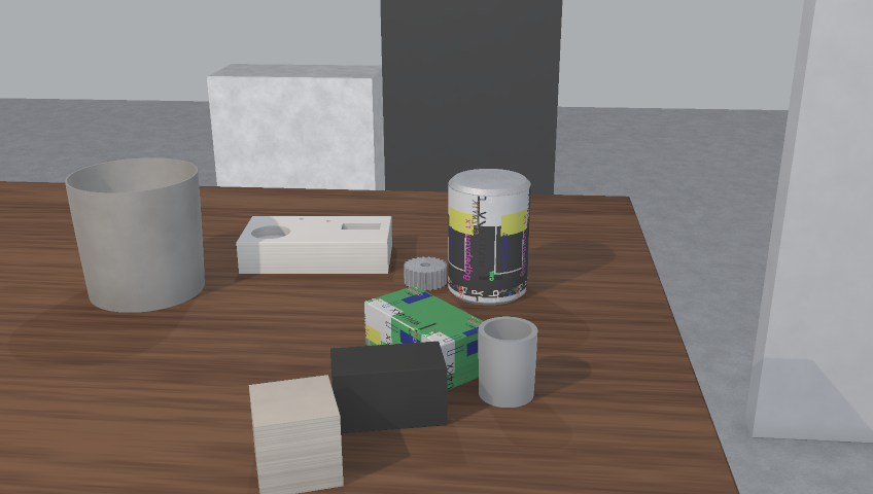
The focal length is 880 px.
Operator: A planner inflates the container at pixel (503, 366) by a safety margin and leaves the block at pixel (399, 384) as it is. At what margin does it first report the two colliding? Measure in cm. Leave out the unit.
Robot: 2.9
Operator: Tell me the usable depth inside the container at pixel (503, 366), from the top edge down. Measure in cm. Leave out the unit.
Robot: 4.8
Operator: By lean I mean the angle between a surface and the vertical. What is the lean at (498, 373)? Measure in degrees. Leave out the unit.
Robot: 1
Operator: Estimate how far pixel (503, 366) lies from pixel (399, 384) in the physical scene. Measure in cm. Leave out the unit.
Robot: 7.8
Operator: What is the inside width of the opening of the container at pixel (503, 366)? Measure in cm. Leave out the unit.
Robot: 3.5
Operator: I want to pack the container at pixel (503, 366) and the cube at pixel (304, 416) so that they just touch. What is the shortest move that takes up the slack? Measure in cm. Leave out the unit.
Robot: 11.7
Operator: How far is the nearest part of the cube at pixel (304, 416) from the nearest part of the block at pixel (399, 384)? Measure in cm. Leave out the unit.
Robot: 0.8
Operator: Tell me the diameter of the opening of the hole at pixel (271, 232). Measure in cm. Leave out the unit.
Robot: 3.9
